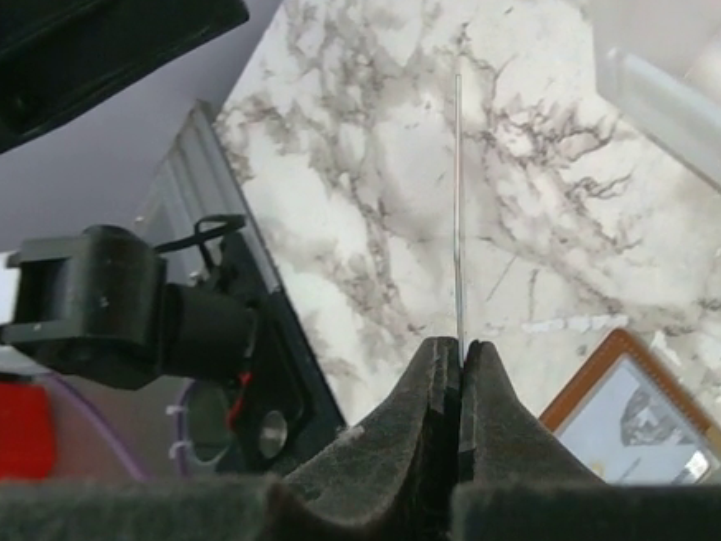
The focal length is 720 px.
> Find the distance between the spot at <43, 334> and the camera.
43.4 centimeters.
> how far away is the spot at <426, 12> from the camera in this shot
46.2 centimeters.
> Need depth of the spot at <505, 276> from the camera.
35.6 centimeters.
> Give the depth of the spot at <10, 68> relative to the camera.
23.2 centimeters.
